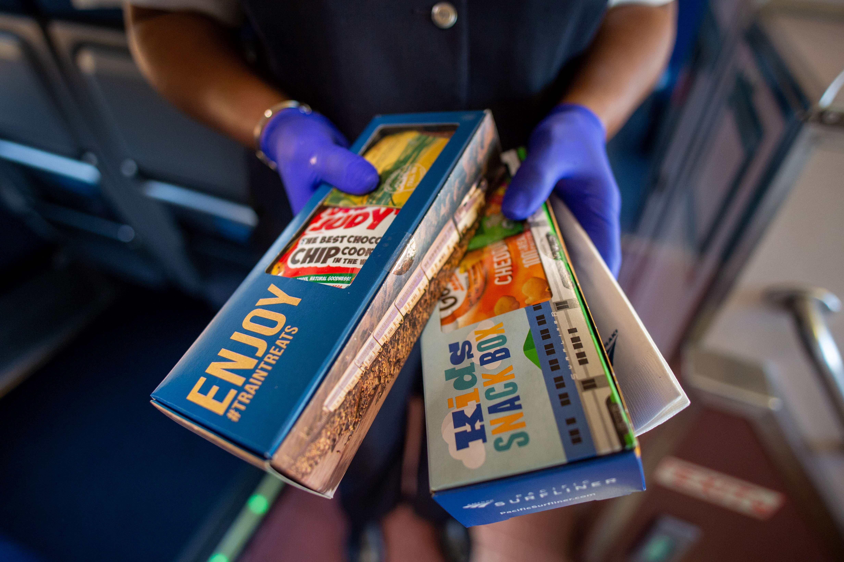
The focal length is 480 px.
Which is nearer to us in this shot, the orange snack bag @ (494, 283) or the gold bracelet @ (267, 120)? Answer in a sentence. Between the orange snack bag @ (494, 283) and the gold bracelet @ (267, 120), the one more in the foreground is the orange snack bag.
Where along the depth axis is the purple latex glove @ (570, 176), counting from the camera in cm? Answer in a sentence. Measured from the camera, the purple latex glove @ (570, 176) is 40.4 centimetres away.
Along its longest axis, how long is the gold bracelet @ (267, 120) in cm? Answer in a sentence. In the real world, the longest dimension of the gold bracelet @ (267, 120) is about 6.3 centimetres.
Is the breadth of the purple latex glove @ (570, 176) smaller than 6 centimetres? no
